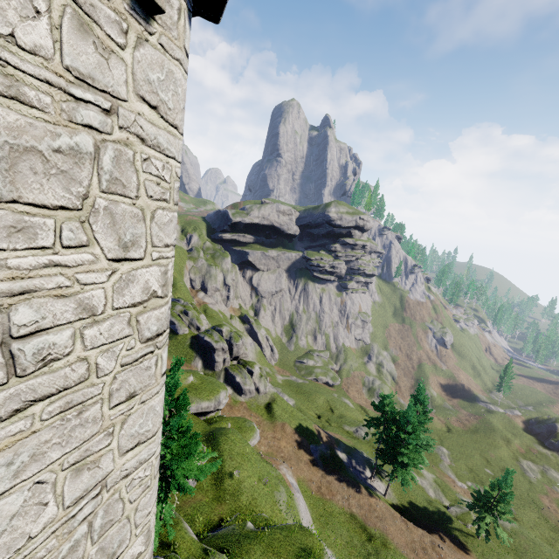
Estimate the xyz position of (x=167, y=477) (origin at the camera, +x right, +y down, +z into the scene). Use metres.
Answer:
(-5.75, 10.13, 14.31)

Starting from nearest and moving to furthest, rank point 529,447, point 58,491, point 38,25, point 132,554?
point 38,25 < point 58,491 < point 132,554 < point 529,447

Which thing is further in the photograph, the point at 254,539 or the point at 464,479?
the point at 464,479

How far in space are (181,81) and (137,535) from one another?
7.46 m

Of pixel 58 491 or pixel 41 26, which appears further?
pixel 58 491

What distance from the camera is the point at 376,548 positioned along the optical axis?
28.0 m

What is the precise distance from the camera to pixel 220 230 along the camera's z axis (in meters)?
77.2

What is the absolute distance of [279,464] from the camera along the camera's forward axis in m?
28.1

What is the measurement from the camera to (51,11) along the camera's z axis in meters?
2.39

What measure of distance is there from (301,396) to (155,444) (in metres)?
56.6

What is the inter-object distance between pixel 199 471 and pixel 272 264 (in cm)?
6515

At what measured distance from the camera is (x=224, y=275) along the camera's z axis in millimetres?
68375

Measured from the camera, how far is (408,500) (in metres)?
36.9

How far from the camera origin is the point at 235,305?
70.9 metres

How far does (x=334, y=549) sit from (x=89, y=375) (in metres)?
34.6

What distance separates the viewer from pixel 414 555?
28656 millimetres

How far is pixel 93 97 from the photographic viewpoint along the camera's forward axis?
2.84 m

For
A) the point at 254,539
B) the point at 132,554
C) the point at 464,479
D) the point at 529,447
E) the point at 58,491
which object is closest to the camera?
the point at 58,491

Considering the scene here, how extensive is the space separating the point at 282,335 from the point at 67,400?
240 feet

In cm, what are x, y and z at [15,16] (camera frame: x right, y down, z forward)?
(-207, -207, 219)

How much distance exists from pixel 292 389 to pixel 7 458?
60.3 metres

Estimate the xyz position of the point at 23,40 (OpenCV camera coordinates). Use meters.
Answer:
(-2.08, -1.93, 2.26)
